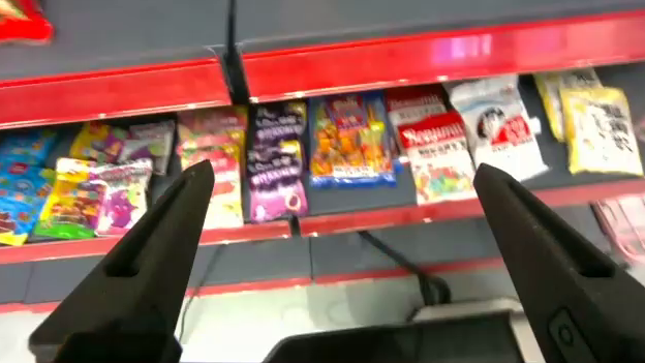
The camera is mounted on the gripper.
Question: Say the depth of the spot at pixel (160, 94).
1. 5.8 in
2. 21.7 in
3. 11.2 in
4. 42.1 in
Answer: 3.

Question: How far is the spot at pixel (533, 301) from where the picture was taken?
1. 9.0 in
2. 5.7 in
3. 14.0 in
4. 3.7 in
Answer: 4.

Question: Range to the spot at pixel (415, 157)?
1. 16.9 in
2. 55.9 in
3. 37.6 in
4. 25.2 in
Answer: 4.

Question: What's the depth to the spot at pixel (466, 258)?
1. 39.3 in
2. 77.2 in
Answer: 1.

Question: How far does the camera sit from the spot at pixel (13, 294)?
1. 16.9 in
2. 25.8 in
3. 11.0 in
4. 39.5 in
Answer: 4.

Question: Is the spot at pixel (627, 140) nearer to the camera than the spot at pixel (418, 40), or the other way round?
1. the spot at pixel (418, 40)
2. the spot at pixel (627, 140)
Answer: 1.

